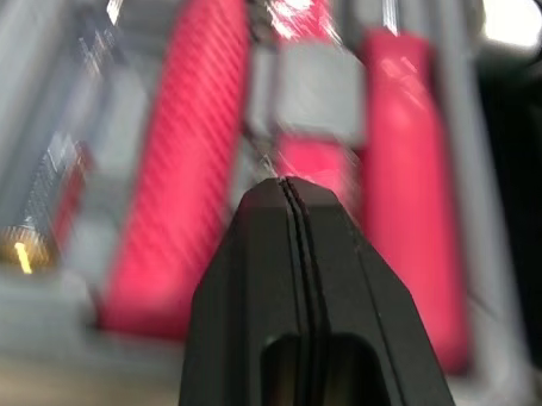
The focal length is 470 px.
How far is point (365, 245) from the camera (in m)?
0.070
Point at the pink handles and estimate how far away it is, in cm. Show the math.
Pixel: (192, 137)
Opposite edges: (155, 101), (241, 124)
Size in pixels = √((241 - 155)² + (124 - 101)²) = 89 px
Actual size ≈ 2.2 cm
Distance from the camera = focal length × actual size / size in pixels = 470 × 2.2 / 89 = 11.6 cm
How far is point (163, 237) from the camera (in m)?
0.098
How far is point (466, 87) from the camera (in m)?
0.139
